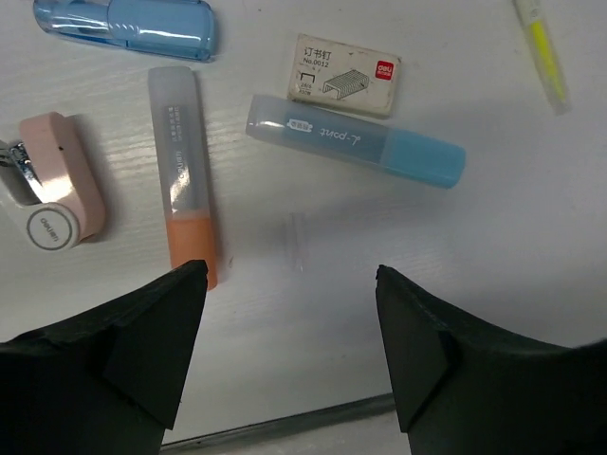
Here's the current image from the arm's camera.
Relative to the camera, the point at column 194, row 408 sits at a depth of 233 millimetres.
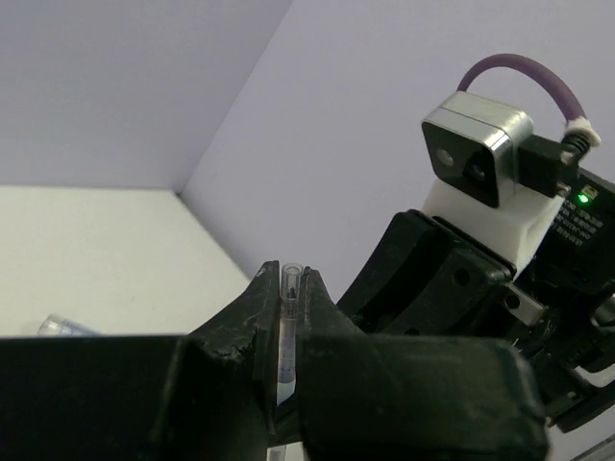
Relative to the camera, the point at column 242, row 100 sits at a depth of 895 millimetres.
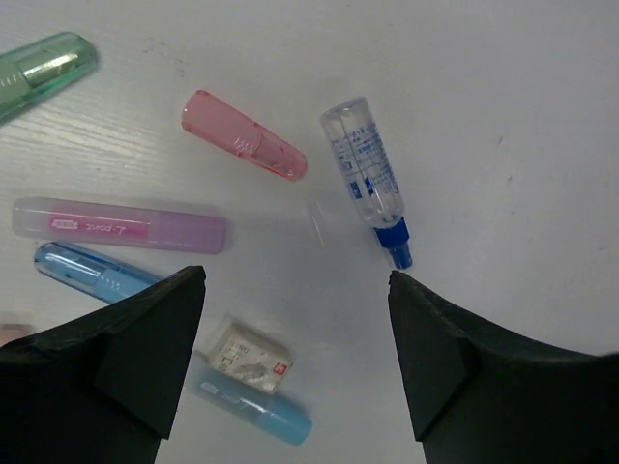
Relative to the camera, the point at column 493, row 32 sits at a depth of 296 millimetres.
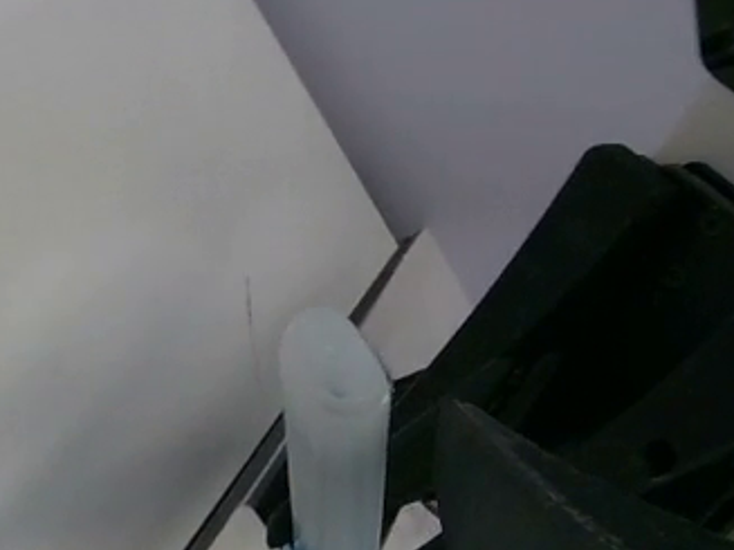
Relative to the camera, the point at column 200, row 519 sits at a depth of 513 millimetres.
